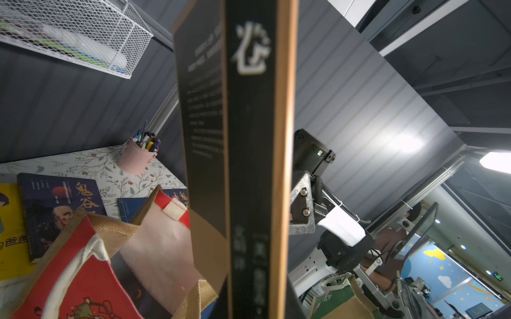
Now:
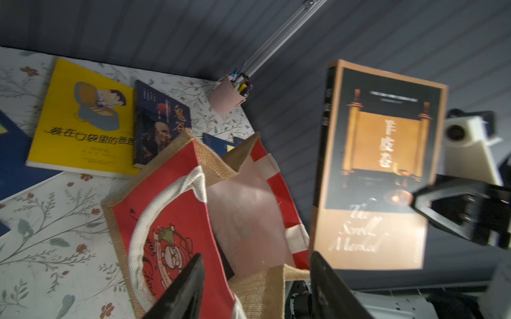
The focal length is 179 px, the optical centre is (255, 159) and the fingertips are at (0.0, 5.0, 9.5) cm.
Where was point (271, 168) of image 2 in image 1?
[179, 208]
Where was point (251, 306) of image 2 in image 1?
out of view
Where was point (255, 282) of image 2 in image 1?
[181, 308]
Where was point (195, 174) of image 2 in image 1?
[93, 241]
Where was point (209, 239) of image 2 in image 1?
[118, 289]
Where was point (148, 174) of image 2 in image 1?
[47, 262]
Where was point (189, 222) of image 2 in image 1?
[100, 285]
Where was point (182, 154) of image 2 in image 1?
[79, 230]
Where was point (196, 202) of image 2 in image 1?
[100, 263]
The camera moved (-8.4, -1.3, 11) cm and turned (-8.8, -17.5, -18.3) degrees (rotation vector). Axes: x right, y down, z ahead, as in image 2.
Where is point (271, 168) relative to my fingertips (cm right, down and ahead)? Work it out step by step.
Match in image 1: (179, 208)
Lens distortion: small
Without the rotation = (179, 208) rotated by (8.8, 17.5, 18.3) degrees = (232, 162)
Shift in x = 232 - 271 = -39 px
Pixels from centre = 232 - 255 = -23 px
Depth = (focal length · move right - pixels from centre · move ahead) / shift = (179 · (-8.4) - (-23) · 11) / (-39) = (-1503.6 - (-253)) / (-39) = -1250.6 / (-39) = 32.1 cm
Right of the camera = (x - centre x) · depth / focal length = (271 - 255) · 32.1 / 179 = 2.9 cm
Down from the camera = (y - centre y) · depth / focal length = (168 - 159) · 32.1 / 179 = 1.6 cm
From the fingertips = (right, down, depth) - fingertips = (2.9, 1.6, 32.1) - (0.0, 5.0, 9.5) = (2.9, -3.4, 22.6) cm
Would the fingertips close on that exact spot? no
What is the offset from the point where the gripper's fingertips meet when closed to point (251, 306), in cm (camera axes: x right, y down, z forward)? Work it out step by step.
Match in image 1: out of view, so can't triangulate
Depth ≈ 22.8 cm
Right of the camera ≈ -0.5 cm
Down from the camera ≈ 17.7 cm
From the fingertips = (right, down, depth) - fingertips = (-0.5, 17.7, 22.8) - (0.0, 5.0, 9.5) = (-0.5, 12.7, 13.3) cm
Would the fingertips close on that exact spot? no
